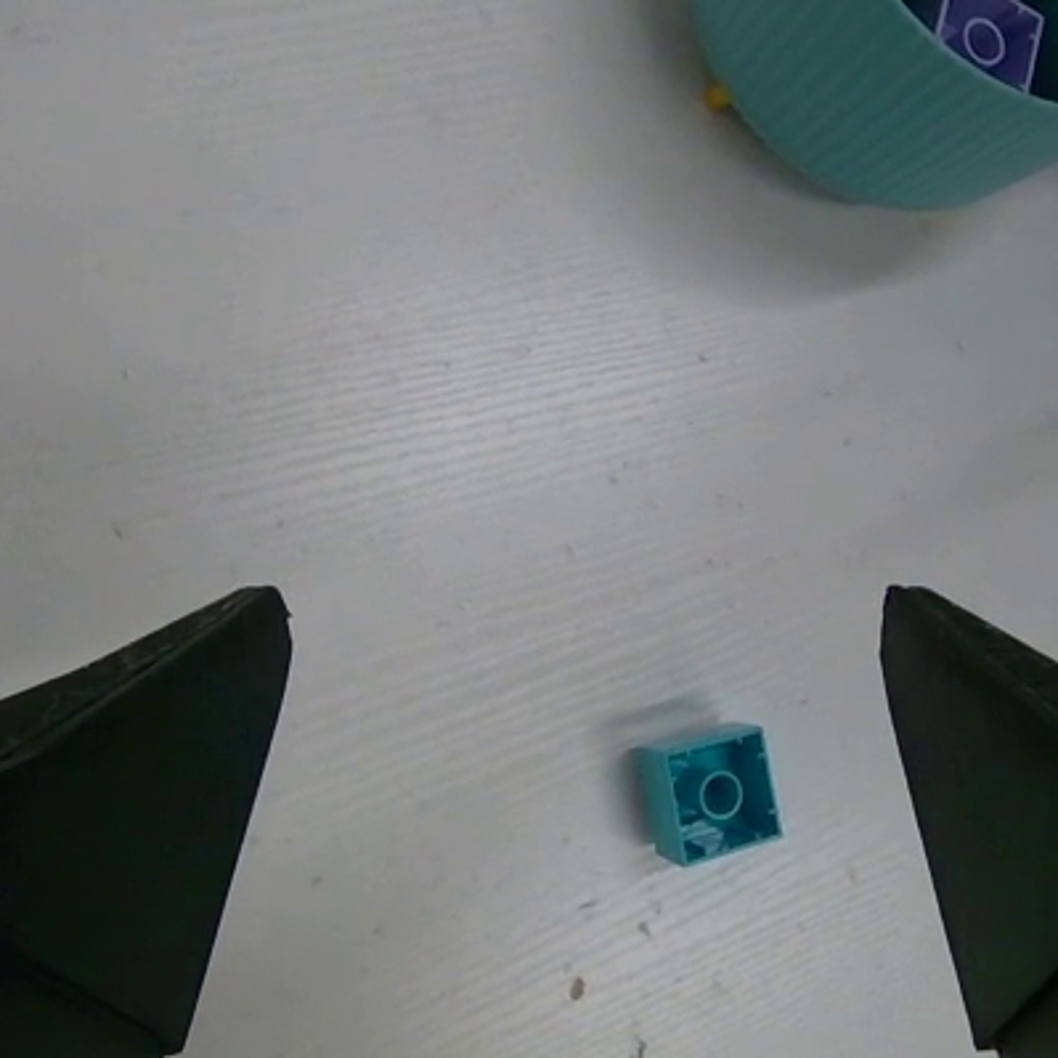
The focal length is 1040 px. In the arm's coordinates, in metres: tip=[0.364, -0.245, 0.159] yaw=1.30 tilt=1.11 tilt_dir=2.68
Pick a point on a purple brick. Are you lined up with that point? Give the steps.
Purple brick: pixel (987, 30)
Spot straight below the gripper: (412, 652)
Gap right in the image ≈ 0.136 m
Gap up in the image ≈ 0.163 m
Image right, in the arm's axes = (cos(yaw), sin(yaw)) = (cos(1.30), sin(1.30)) = (0.267, 0.964)
Image up, in the arm's axes = (-sin(yaw), cos(yaw)) = (-0.964, 0.267)
Move = gap right * image right + gap up * image up = 0.136 * (0.267, 0.964) + 0.163 * (-0.964, 0.267) = (-0.121, 0.175) m
Target = tip + move = (0.364, -0.245) + (-0.121, 0.175) = (0.243, -0.070) m
Length of the move = sqrt((-0.121)^2 + 0.175^2) = 0.213 m
Lined up (within 0.02 m)? 0.213 >= 0.02, so no
